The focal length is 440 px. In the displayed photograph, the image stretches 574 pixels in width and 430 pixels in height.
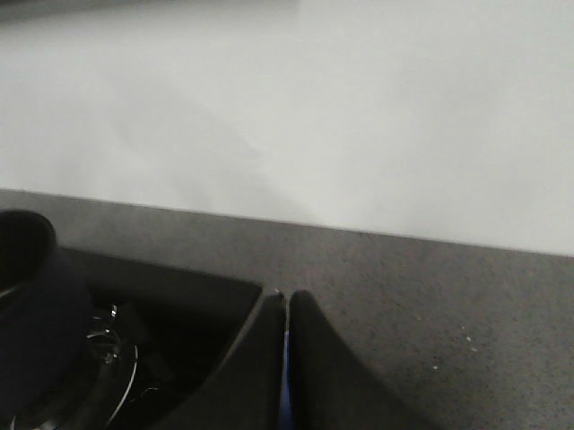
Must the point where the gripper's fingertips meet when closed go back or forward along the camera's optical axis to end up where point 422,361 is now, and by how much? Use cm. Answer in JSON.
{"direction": "forward", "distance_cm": 24.4}

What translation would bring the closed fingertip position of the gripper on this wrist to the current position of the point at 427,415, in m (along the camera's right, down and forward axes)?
(0.100, 0.123, 0.209)

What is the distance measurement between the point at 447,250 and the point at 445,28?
21.5cm

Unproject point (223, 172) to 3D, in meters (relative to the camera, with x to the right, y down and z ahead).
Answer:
(-0.082, -0.041, 0.538)

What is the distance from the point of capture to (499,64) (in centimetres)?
34.9

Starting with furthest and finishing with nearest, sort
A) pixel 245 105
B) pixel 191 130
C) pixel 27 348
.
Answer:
pixel 191 130 → pixel 245 105 → pixel 27 348

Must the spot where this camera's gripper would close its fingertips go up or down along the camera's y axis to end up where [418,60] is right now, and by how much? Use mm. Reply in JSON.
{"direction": "up", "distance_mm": 155}

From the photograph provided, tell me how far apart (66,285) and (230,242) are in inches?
8.58

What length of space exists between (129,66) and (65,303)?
279 mm

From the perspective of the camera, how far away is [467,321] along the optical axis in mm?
382

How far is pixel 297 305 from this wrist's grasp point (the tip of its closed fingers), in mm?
14

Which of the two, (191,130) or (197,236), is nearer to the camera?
(191,130)

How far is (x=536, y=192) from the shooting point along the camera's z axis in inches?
15.36

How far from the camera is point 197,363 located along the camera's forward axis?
401 mm

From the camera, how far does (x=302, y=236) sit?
51.8cm

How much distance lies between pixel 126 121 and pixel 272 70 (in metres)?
0.219

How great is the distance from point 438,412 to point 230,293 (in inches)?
8.91

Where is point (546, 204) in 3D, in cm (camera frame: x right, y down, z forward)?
(22.8, -0.1, 39.4)

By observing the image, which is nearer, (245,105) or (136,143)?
(245,105)

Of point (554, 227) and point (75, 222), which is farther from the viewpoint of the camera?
point (75, 222)

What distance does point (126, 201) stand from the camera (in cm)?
65.8

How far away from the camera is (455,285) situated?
415mm

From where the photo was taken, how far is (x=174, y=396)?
37.9cm

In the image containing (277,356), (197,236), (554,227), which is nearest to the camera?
(277,356)

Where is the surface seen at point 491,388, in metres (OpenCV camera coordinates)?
(0.150, 0.136, 0.331)

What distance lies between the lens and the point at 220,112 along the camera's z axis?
0.486 metres

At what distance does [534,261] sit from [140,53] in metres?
0.454
